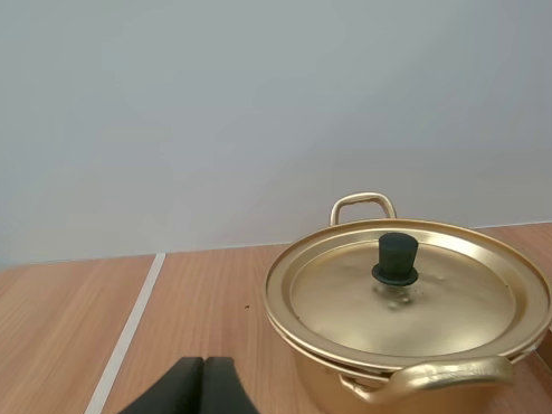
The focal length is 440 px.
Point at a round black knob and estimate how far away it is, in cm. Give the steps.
Position in the image: (395, 270)
Endpoints: (395, 233), (395, 284)
Apparent span = 284 - 233 = 51 px
Physical span ≈ 3.1 cm
Depth = focal length · physical span / apparent span = 440 · 3.1 / 51 = 26.7 cm
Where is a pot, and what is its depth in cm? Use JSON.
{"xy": [409, 317], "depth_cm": 24.0}
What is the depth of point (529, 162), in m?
0.432
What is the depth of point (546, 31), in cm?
36.9
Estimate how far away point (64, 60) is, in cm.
39.8
